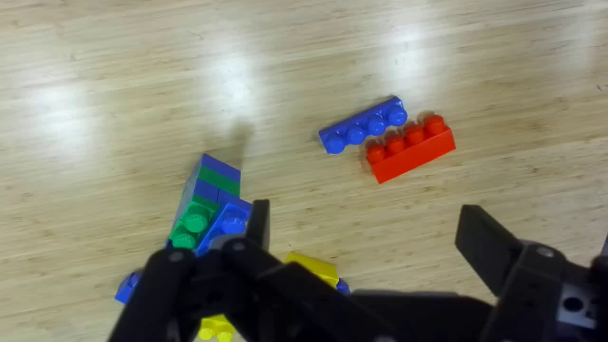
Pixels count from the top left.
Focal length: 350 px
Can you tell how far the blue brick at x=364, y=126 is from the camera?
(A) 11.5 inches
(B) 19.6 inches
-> (B) 19.6 inches
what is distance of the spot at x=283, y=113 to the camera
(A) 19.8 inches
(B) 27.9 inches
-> (A) 19.8 inches
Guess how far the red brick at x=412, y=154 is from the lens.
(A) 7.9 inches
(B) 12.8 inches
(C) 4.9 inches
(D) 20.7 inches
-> (D) 20.7 inches
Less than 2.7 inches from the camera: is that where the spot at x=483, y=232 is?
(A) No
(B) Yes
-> (A) No
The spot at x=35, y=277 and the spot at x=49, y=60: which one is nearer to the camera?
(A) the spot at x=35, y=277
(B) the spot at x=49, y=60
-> (B) the spot at x=49, y=60
